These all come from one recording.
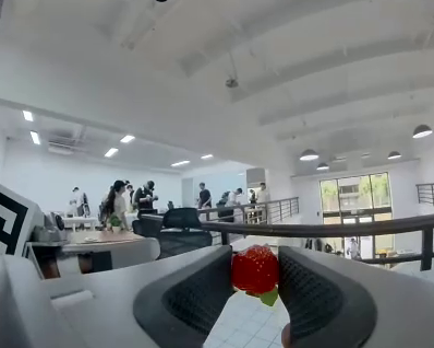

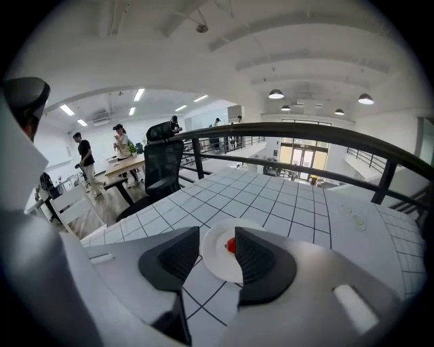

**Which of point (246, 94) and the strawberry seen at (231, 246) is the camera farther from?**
point (246, 94)

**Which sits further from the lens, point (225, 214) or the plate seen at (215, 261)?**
point (225, 214)

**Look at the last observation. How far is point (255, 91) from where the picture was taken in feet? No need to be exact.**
14 feet

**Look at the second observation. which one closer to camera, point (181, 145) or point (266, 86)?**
point (181, 145)

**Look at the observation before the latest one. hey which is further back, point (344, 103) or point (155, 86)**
point (344, 103)

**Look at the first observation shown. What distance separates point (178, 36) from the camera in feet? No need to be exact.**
7 feet

